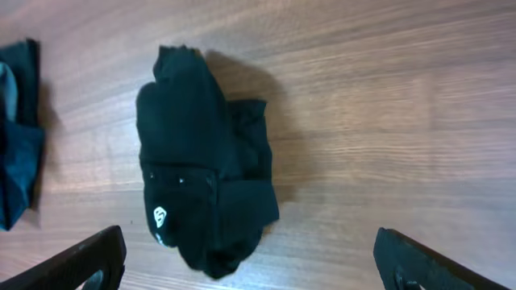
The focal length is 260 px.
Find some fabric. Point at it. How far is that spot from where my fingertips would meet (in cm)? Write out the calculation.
Where the fingertips would meet: at (254, 240), depth ≈ 9.5 cm
Fabric: at (206, 154), depth ≈ 27.0 cm
Ahead = object depth - fingertip depth = 27.0 - 9.5 = 17.5 cm
Right of the fingertips ≈ -5.0 cm
Down from the fingertips ≈ -2.4 cm
Total distance = sqrt(ahead^2 + right^2 + down^2) = sqrt(17.5^2 + (-5.0)^2 + (-2.4)^2) = 18.4 cm
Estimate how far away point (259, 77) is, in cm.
31.5
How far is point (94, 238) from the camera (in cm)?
7.9
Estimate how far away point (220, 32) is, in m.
0.337
